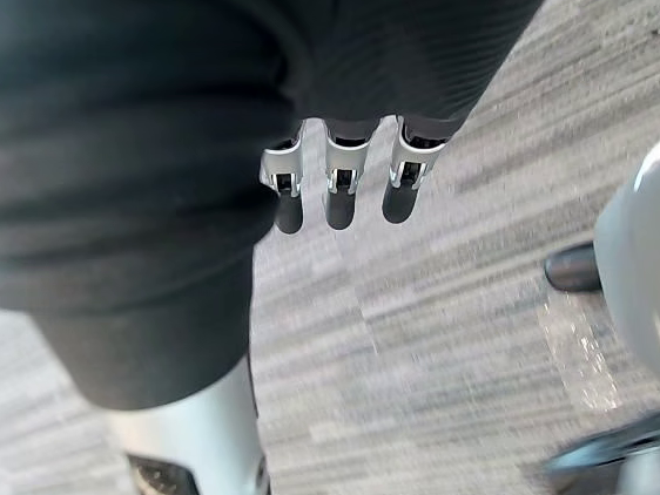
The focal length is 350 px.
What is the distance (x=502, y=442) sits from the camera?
559 mm

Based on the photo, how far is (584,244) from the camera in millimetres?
515

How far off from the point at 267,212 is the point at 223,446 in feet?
0.15

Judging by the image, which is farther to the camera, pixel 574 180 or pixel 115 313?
pixel 574 180

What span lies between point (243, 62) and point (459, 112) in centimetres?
7.5

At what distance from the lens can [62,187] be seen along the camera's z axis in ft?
0.14

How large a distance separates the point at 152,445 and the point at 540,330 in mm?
599

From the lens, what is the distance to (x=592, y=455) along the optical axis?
19.92 inches

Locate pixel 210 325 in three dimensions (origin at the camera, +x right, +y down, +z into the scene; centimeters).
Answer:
(-2.1, 1.4, 6.0)

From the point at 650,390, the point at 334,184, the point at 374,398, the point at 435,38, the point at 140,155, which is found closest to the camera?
the point at 140,155

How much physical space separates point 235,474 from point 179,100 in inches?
2.58

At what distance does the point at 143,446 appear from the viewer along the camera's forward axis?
6.1 centimetres

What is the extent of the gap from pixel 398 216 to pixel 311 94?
0.12 meters

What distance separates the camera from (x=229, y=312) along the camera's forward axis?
0.210 ft

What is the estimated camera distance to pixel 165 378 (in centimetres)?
5.9

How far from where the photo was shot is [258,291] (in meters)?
0.73

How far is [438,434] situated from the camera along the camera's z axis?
59.4cm

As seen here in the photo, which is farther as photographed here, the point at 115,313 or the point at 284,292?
the point at 284,292

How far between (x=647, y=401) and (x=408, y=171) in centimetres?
57.8

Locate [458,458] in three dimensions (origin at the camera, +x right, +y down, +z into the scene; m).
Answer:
(0.209, 0.345, 0.582)

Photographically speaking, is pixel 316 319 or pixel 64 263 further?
pixel 316 319

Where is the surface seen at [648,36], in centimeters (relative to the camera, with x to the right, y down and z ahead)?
(43.2, -28.6, 49.4)

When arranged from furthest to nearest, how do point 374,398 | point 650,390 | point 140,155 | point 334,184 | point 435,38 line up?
point 374,398 → point 650,390 → point 334,184 → point 435,38 → point 140,155
